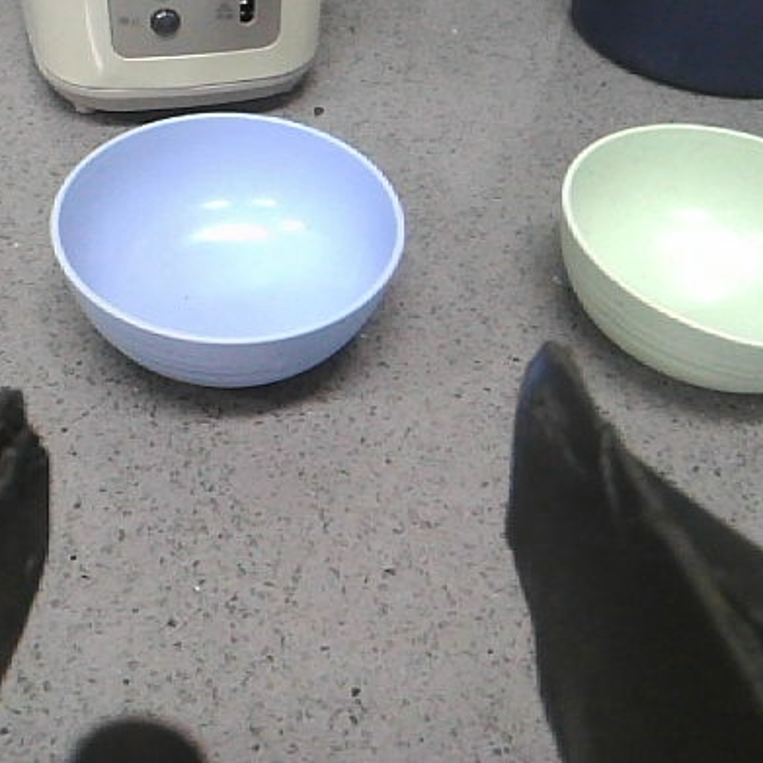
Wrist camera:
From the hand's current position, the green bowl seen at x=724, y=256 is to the right.
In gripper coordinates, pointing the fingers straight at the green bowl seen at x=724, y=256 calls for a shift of 7.7 inches right and 3.2 inches down.
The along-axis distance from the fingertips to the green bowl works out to 12.0 inches.
